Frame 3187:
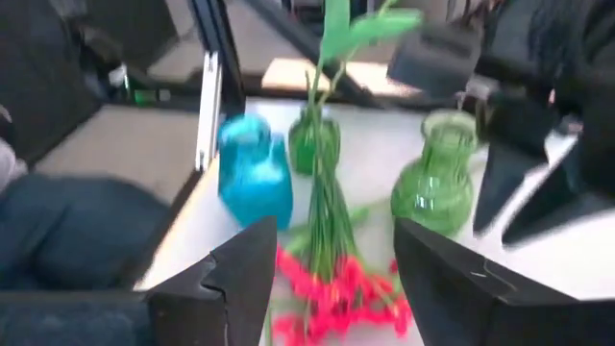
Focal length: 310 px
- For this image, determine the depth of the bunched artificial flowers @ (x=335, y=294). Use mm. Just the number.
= 253
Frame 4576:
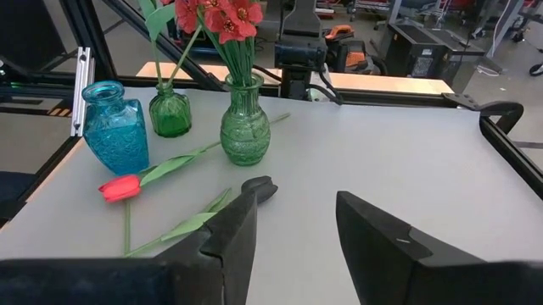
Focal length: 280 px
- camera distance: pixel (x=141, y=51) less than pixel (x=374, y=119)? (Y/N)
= N.
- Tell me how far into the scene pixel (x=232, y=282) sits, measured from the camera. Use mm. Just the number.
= 67
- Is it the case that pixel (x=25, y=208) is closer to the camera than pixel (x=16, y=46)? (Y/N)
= Y.
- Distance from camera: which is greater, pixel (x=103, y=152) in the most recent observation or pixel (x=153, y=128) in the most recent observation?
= pixel (x=153, y=128) in the most recent observation
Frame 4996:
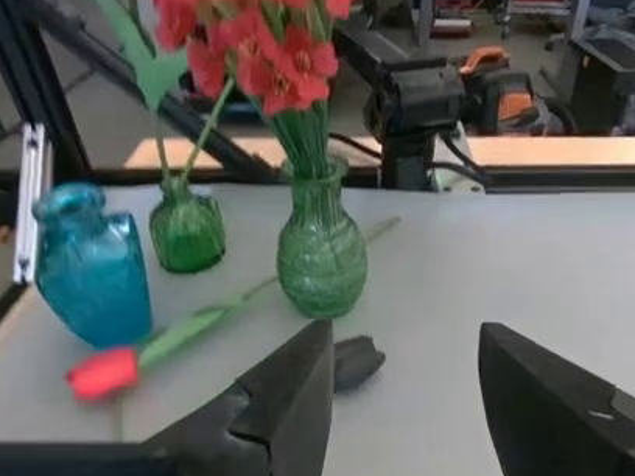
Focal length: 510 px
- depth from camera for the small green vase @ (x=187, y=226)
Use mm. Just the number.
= 465
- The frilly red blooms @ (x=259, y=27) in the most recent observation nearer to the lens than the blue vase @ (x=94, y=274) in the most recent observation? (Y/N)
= Y.
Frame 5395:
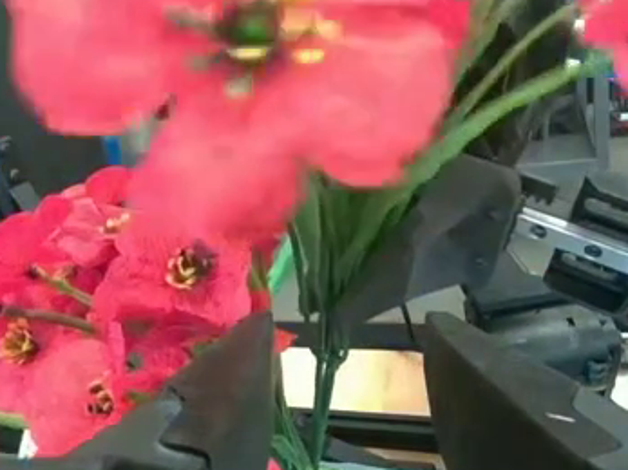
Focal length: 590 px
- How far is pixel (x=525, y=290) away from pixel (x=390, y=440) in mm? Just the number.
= 175
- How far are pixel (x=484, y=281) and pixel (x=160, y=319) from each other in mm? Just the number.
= 151
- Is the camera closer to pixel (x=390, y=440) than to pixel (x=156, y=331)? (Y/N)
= N.
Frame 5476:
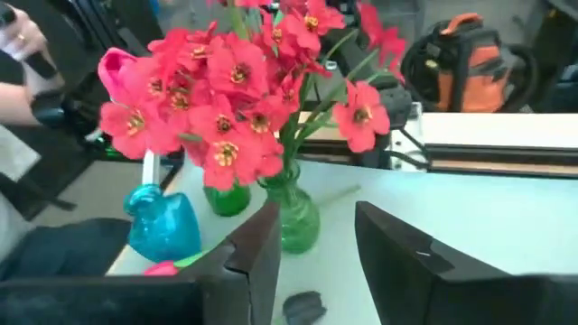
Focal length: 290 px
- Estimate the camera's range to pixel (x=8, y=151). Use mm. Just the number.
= 1533
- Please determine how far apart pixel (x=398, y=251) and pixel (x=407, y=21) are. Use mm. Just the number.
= 3049
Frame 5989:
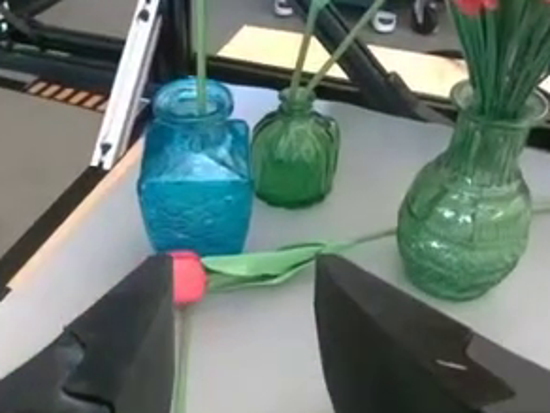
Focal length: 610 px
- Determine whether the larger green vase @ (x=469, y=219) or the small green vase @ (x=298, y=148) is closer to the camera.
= larger green vase
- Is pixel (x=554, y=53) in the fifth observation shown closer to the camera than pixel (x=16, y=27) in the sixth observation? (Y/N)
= N.
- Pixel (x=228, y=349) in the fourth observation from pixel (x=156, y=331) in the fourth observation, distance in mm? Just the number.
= 50
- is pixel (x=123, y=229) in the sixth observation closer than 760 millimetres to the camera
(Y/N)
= Y.
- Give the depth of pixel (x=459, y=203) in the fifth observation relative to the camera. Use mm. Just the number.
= 399
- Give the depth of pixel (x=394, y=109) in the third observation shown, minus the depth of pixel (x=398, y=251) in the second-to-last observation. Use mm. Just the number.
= 392
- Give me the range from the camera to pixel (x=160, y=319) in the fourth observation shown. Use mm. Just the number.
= 128
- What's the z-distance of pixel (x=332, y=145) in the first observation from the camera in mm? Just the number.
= 384
